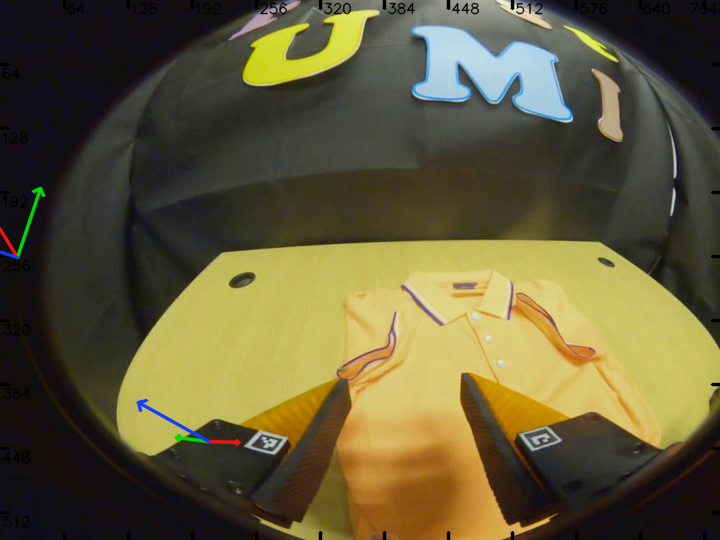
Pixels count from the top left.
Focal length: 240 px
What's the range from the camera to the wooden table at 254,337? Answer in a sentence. I'd say 11.8 inches.
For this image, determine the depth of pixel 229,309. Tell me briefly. Looks like 14.3 inches.
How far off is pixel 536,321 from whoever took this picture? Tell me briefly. About 9.6 inches.
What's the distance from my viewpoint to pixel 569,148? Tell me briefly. Estimated at 13.3 inches.
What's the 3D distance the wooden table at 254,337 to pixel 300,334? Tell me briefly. About 2.7 inches, straight-line.
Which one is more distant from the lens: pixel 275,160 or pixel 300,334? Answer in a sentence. Pixel 275,160 sits farther back.
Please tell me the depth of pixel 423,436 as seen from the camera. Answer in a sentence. It's about 6.0 inches away.
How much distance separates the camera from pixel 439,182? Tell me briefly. 18.4 inches or so.
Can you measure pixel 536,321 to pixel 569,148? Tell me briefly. Best guess: 20.1 inches.
